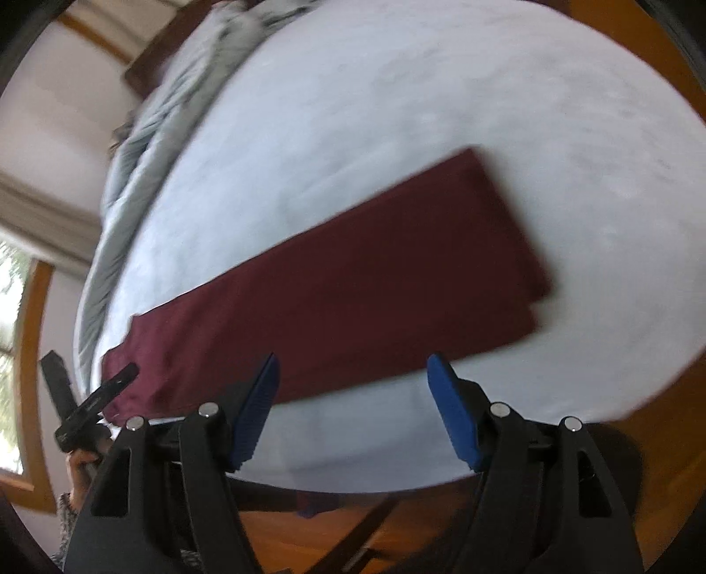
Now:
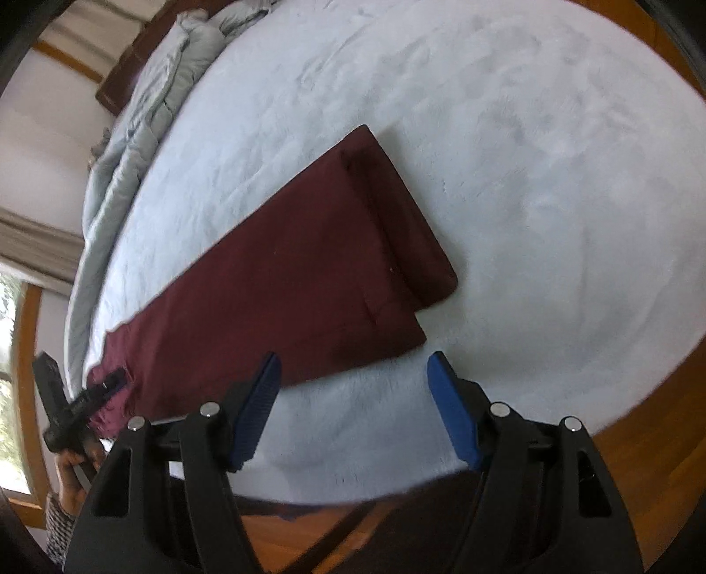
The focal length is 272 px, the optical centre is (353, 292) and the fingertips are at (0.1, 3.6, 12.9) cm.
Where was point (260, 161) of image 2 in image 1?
[346, 158]
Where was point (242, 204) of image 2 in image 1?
[330, 197]
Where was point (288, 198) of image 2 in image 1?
[396, 202]
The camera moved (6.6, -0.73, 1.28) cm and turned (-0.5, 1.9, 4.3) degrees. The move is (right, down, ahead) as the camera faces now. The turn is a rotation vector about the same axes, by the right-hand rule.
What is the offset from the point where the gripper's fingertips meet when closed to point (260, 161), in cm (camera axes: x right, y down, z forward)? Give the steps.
Same point in image 1: (346, 158)
Lens distortion: too large to triangulate
Depth by eye ≈ 23.3 cm
Right of the camera ≈ -9.1 cm
Down from the camera ≈ -12.9 cm
From the fingertips = (right, down, depth) - fingertips = (-9.1, -12.9, 23.3) - (0.1, 3.6, 12.9) = (-9.2, -16.5, 10.4) cm
Between the fingers? no
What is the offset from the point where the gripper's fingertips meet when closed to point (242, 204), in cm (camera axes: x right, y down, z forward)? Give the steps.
Same point in image 1: (330, 197)
Lens distortion: too large to triangulate
Depth by eye ≈ 22.9 cm
Right of the camera ≈ -10.3 cm
Down from the camera ≈ -8.2 cm
From the fingertips = (right, down, depth) - fingertips = (-10.3, -8.2, 22.9) - (0.1, 3.6, 12.9) = (-10.4, -11.8, 10.0) cm
Between the fingers? no
